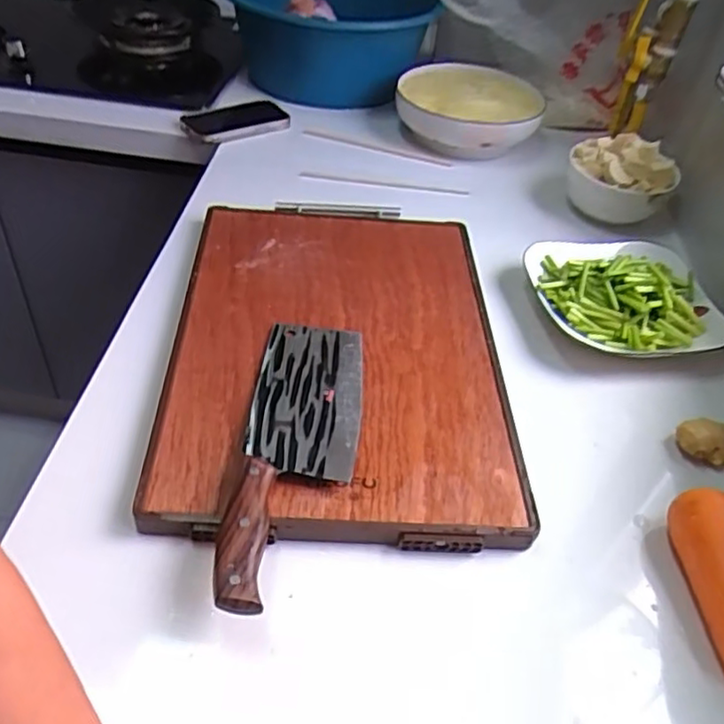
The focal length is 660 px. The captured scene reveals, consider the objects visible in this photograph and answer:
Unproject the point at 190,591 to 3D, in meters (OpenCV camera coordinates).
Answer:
(-0.120, 0.160, 0.448)

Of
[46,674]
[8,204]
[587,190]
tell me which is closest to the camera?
[46,674]

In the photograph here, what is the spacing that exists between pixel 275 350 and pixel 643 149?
531mm

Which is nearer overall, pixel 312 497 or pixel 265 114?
pixel 312 497

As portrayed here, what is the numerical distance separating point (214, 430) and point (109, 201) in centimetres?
69.3

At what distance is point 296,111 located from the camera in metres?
1.001

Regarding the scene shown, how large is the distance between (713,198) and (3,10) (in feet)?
4.059

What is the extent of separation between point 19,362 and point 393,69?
3.120ft

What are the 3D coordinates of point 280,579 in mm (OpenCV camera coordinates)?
(-58, 155, 460)

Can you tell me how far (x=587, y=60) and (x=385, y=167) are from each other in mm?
327

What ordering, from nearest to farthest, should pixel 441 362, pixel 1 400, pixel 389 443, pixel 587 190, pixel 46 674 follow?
pixel 46 674
pixel 389 443
pixel 441 362
pixel 587 190
pixel 1 400

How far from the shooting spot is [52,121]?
96.6 centimetres

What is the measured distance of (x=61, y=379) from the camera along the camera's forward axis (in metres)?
1.372

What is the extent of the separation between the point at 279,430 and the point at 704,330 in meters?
0.448

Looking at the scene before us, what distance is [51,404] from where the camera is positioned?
1479mm

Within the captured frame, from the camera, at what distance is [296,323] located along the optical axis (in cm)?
62.2

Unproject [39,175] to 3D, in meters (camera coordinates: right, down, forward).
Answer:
(-0.519, -0.300, 1.051)

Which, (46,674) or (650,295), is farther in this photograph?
(650,295)

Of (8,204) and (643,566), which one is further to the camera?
(8,204)

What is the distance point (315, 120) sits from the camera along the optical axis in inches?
38.44

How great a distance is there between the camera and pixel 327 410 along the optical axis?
21.30 inches

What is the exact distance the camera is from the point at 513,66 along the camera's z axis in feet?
3.372

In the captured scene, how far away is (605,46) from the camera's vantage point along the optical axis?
0.977 metres
